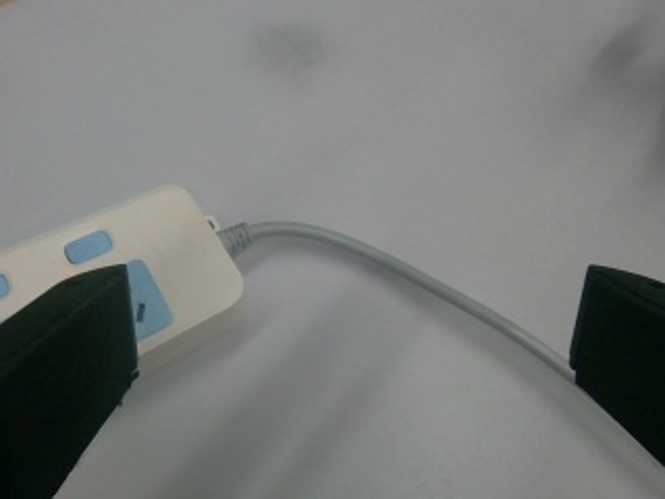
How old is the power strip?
The photo can't show how old it is.

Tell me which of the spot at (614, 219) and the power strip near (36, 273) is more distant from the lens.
the spot at (614, 219)

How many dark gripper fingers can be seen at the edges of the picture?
Two fingers.

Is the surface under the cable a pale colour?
Yes, the surface is a pale greyish white.

